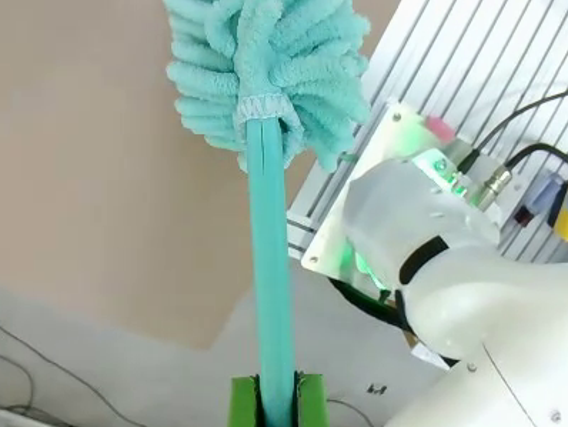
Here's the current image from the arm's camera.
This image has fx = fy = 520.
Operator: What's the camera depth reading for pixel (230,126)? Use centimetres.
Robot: 14.9 centimeters
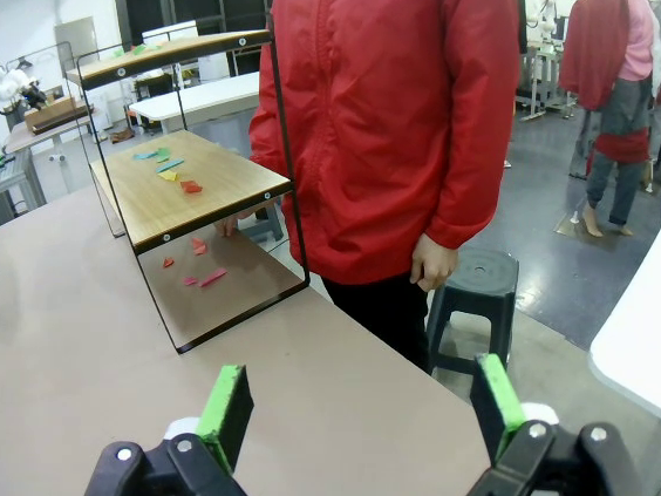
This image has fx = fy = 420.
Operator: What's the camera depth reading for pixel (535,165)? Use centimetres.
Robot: 296.4 centimeters
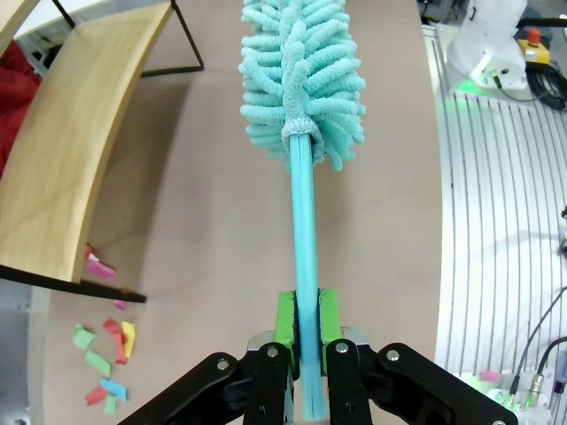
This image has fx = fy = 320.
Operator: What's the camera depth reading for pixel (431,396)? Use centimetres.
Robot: 7.9 centimeters
